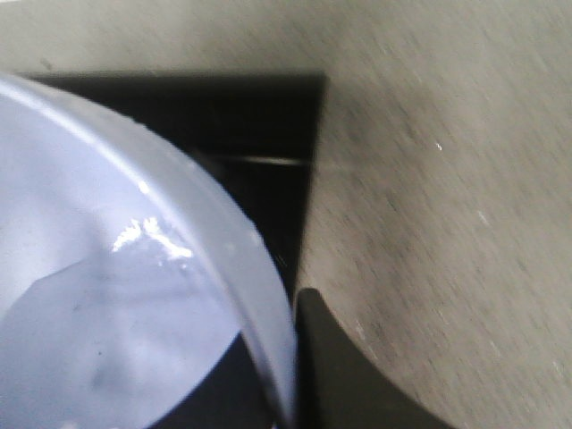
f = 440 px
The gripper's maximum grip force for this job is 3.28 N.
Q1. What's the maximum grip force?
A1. 3.28 N

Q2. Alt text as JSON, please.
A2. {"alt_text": "Blurry close-up of a pale, rounded, shiny object over a speckled surface with a dark rectangular area"}

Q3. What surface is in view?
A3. A speckled grey-brown surface with a dark rectangular area on it.

Q4. is the point at (108, 295) more distant from the lens than the spot at pixel (546, 204)
A4. Nope

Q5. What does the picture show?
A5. A blurry close-up shows a pale bluish-white object with a curved rim at the left, in front of a dark rectangular area and a speckled brownish surface.

Q6. From the camera, how far is the spot at pixel (368, 337)? Give it in centimetres.
A6. 32.2

